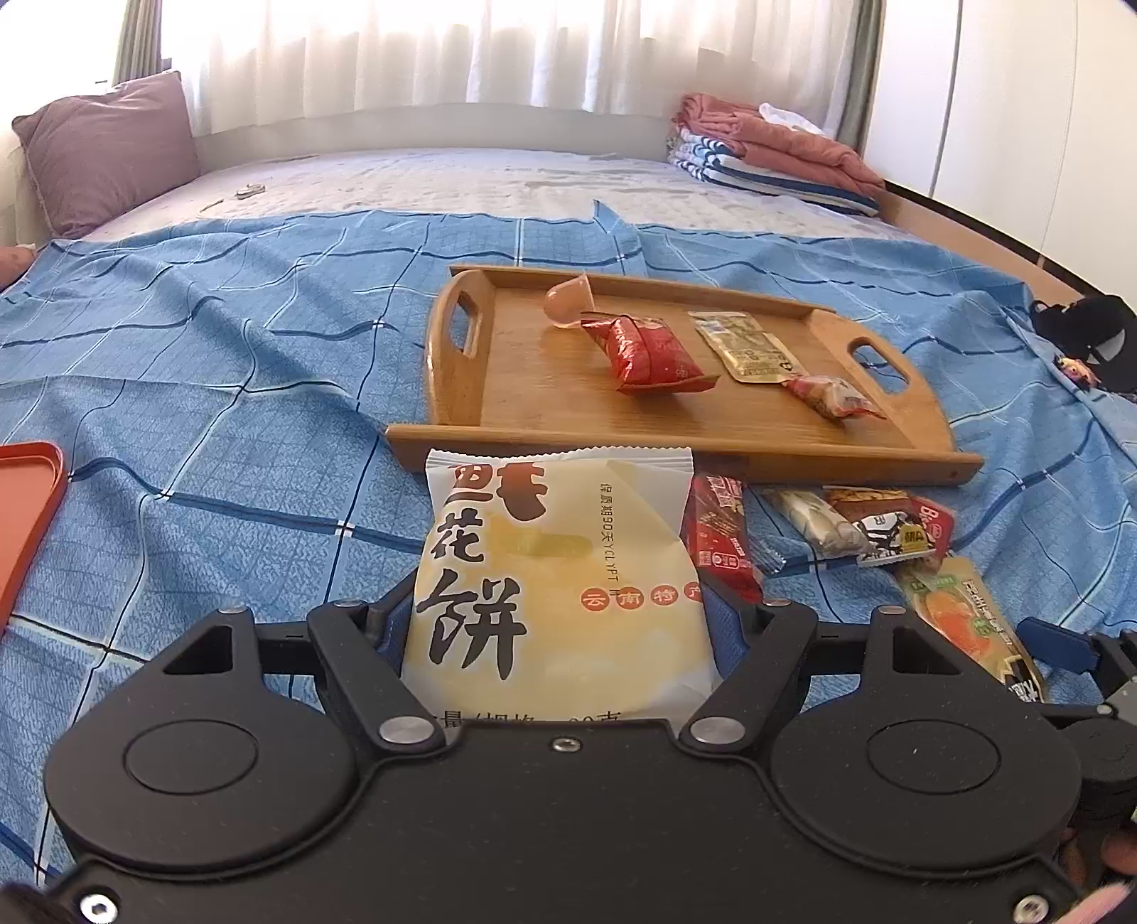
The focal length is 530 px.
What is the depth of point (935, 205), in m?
1.074
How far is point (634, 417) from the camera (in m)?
0.310
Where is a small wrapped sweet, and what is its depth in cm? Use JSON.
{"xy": [831, 397], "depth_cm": 31.6}
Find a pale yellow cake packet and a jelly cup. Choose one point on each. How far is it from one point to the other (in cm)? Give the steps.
Pale yellow cake packet: at (554, 568), depth ≈ 13.4 cm
Jelly cup: at (565, 303), depth ≈ 37.2 cm
Difference in the image plane ≈ 13.4 cm
Depth difference = 37.2 - 13.4 = 23.8 cm
Total distance = √(difference in the image plane² + depth difference²) = √(13.4² + 23.8²) = 27.3 cm
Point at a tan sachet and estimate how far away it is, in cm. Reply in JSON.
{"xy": [747, 348], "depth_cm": 39.2}
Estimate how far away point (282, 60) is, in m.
1.093
